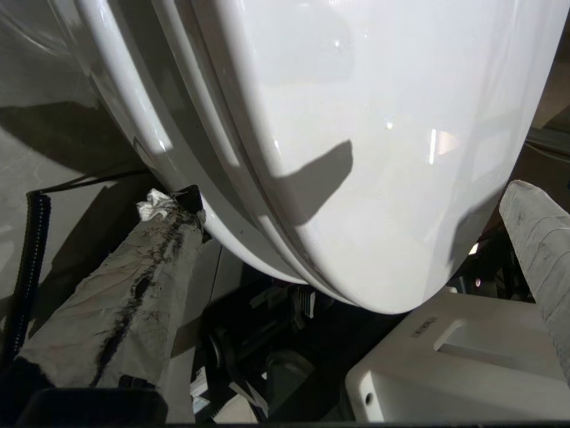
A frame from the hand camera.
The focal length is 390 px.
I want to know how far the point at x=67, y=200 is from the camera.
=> Close to 0.555 m.
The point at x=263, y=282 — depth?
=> Looks like 0.536 m.
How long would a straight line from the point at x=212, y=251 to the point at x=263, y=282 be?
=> Roughly 0.114 m.
